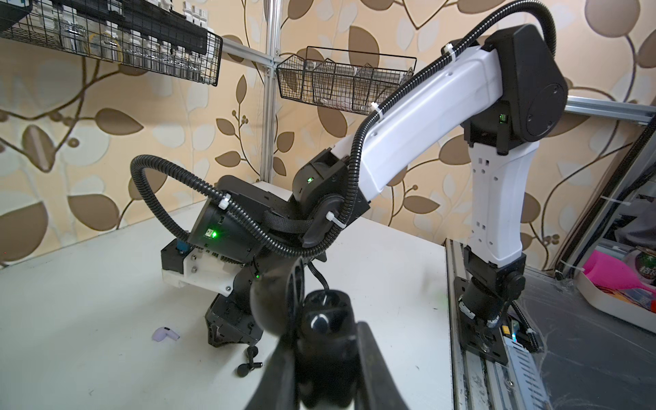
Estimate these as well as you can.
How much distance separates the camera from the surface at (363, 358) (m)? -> ~0.072 meters
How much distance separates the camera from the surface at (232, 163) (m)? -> ~0.808 meters
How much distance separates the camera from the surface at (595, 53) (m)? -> ~0.509 meters
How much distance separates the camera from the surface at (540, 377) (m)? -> ~0.361 meters
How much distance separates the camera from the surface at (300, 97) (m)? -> ~0.784 meters
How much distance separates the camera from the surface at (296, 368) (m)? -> ~0.071 meters
